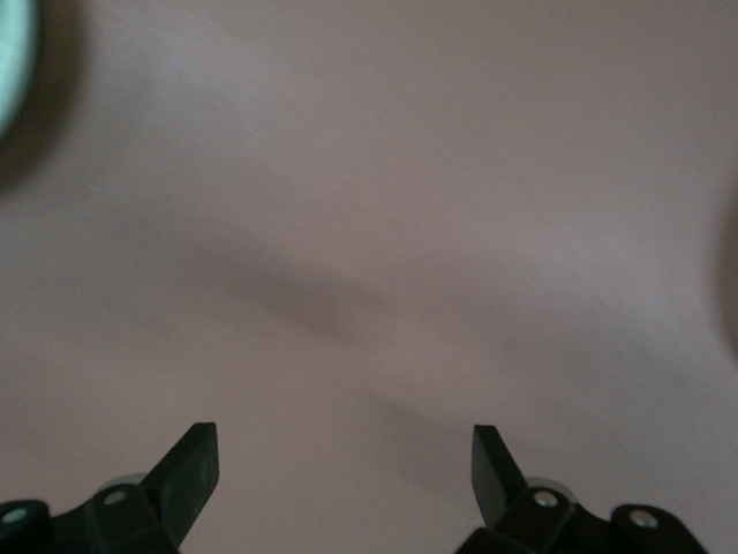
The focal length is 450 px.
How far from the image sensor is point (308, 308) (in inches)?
9.52

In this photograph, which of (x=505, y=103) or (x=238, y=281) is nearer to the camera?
(x=505, y=103)

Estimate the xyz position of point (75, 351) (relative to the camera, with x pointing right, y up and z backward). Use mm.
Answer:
(-168, -39, -250)

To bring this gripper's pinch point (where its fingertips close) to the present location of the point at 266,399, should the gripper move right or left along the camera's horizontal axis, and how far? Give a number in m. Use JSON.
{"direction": "left", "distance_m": 0.049}

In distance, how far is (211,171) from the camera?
0.23 m

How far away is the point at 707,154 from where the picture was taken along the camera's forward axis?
0.22 meters

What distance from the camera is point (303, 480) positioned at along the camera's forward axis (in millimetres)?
261

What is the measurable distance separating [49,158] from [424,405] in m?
0.24

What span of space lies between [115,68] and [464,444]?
0.27 m

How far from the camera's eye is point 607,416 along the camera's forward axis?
249 millimetres

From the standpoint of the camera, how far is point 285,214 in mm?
233

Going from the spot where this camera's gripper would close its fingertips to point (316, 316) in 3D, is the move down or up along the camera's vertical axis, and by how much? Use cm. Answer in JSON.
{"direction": "up", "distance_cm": 4.3}

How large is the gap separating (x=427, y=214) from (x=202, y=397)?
0.16m

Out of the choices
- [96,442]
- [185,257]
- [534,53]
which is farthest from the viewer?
[96,442]

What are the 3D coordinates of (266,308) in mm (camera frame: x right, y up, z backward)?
(-57, -14, -242)

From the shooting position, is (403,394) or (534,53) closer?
(534,53)

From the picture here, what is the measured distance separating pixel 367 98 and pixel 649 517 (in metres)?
0.20

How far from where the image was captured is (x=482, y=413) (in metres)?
0.25

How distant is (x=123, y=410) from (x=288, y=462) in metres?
0.10

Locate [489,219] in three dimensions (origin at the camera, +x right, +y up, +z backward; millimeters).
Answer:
(60, 32, -231)

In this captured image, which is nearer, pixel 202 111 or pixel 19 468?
pixel 202 111

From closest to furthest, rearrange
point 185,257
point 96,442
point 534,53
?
1. point 534,53
2. point 185,257
3. point 96,442

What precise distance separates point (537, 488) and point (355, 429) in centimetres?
15.7

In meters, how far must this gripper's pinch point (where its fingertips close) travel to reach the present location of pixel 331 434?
0.10

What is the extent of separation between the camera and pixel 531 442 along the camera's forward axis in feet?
0.83

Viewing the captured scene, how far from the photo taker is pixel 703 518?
0.26 meters

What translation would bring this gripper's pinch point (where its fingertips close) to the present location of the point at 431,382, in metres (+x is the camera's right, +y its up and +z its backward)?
(0.043, 0.006, -0.084)
